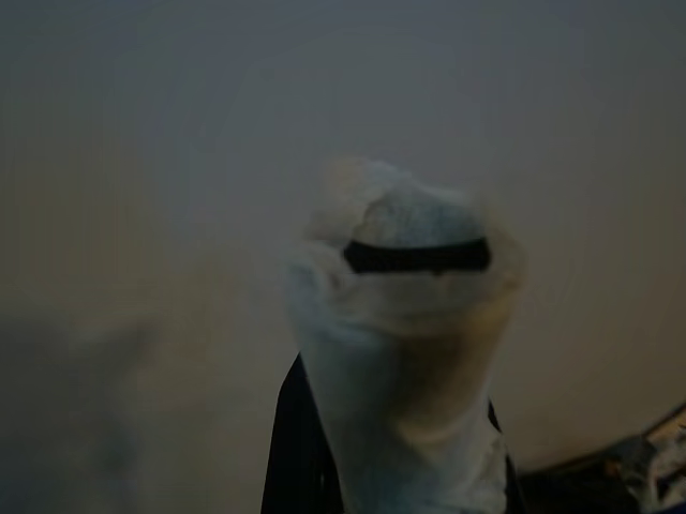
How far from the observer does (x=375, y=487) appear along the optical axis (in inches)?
2.54

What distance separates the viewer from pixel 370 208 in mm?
77

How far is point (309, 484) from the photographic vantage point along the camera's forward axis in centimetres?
6.3

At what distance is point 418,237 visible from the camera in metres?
0.077

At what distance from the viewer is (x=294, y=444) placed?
0.222 feet

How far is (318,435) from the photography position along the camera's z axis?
68 mm
